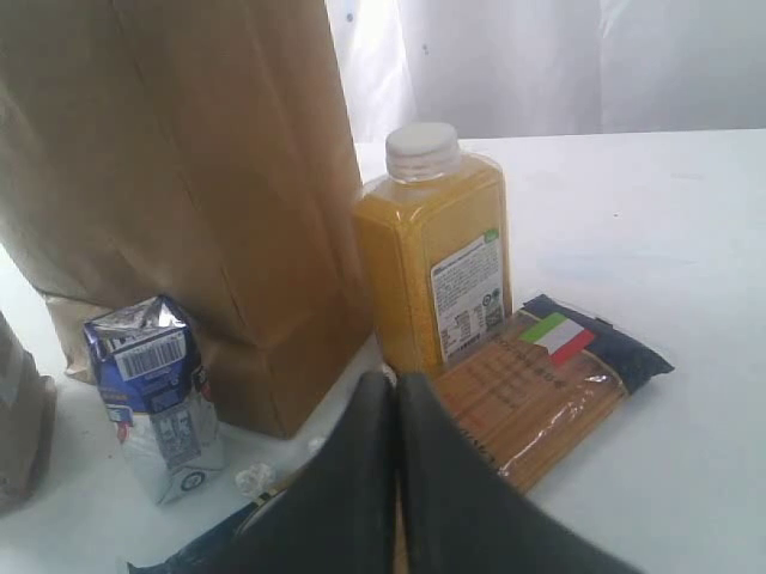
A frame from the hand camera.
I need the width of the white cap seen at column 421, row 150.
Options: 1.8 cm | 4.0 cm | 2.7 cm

4.0 cm

